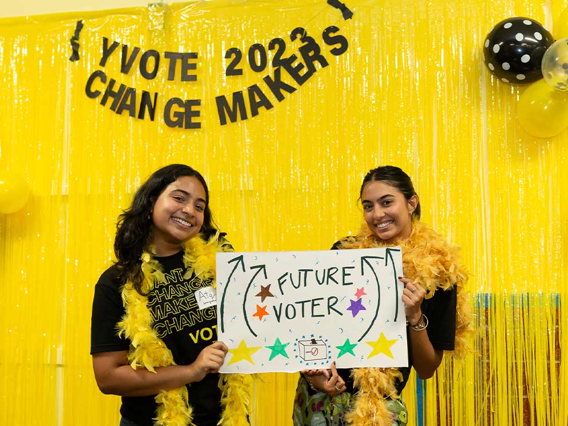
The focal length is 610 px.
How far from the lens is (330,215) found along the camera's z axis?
3360 mm

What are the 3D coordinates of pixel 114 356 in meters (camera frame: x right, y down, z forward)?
(-0.51, 0.43, 1.83)

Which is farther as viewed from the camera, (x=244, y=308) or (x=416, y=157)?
(x=416, y=157)

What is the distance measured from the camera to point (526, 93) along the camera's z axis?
3058 mm

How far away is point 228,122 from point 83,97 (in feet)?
3.01

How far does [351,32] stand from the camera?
343 cm

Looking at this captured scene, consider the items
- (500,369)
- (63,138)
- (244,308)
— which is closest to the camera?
(244,308)

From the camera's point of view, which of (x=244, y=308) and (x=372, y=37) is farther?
(x=372, y=37)

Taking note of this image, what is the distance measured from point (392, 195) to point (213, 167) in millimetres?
1669

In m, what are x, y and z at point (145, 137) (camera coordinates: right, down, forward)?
(-0.82, -0.45, 3.60)

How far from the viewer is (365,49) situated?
3411mm

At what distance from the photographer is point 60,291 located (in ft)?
11.8

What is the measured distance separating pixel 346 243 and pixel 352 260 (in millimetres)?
230

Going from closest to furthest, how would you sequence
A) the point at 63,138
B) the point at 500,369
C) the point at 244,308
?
the point at 244,308
the point at 500,369
the point at 63,138

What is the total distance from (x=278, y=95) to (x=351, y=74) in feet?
1.40

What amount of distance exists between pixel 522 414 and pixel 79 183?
9.08 feet

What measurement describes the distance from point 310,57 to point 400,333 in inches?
79.6

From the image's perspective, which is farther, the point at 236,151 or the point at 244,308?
the point at 236,151

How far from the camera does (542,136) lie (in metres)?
3.09

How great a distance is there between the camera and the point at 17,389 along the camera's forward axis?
3.59 meters

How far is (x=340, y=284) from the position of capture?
1976 millimetres

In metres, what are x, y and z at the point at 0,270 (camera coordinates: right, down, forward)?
(-1.70, 0.34, 3.69)

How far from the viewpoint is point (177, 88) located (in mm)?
3593
